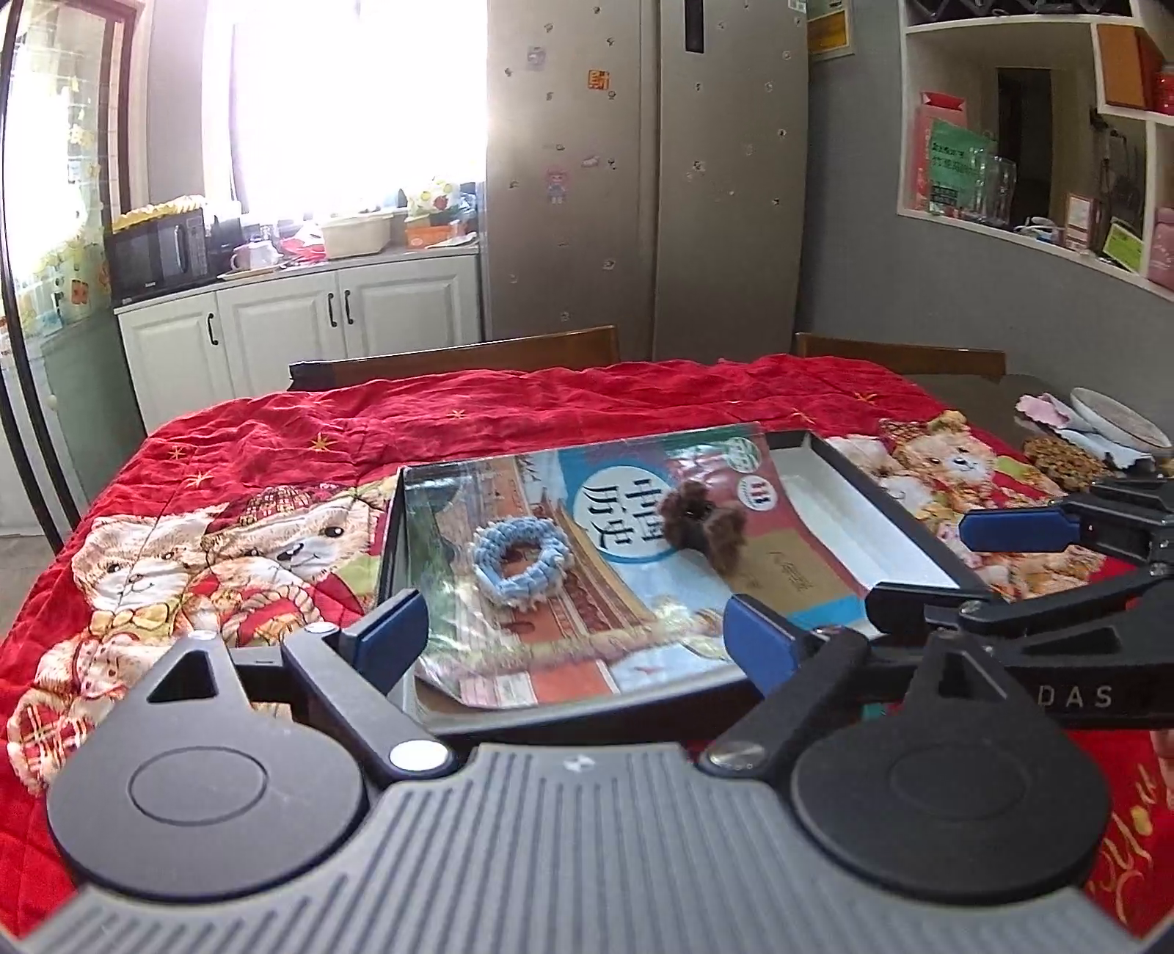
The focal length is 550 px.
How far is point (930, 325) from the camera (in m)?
1.078
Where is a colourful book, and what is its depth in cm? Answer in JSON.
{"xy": [588, 580], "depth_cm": 31.0}
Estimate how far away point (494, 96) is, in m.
1.083
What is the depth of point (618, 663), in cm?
25.5
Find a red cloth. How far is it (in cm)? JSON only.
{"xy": [309, 441], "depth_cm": 45.9}
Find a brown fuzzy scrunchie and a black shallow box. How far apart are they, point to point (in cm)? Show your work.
Brown fuzzy scrunchie: pixel (701, 523), depth ≈ 31.0 cm
Black shallow box: pixel (894, 512), depth ≈ 32.1 cm
Offset across the image ≈ 13.9 cm
Depth offset = 32.1 - 31.0 = 1.1 cm
Straight-line distance = √(offset across the image² + depth offset²) = √(13.9² + 1.1²) = 13.9 cm
